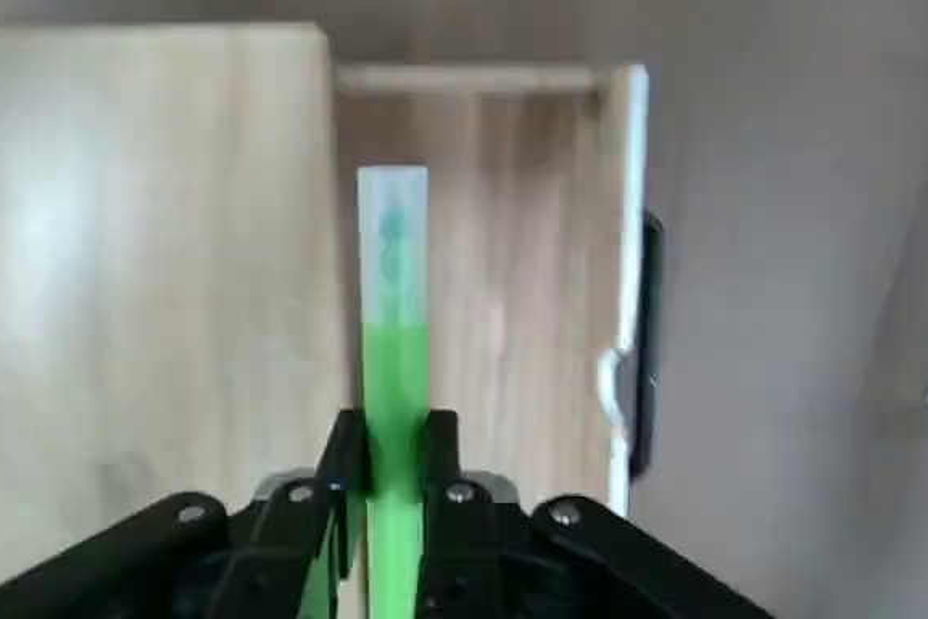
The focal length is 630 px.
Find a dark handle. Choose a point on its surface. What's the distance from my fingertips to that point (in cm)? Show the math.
Where the fingertips would meet: pixel (399, 444), depth ≈ 15.6 cm
Dark handle: pixel (653, 236), depth ≈ 48.6 cm
Forward = object depth - fingertip depth = 48.6 - 15.6 = 33.0 cm
Right of the fingertips ≈ 18.0 cm
Down from the fingertips ≈ -5.4 cm
Total distance = √(forward² + right² + down²) = √(33.0² + 18.0² + (-5.4)²) = 38.0 cm
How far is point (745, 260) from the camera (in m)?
0.51
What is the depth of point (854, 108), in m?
0.49
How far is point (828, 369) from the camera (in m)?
0.53
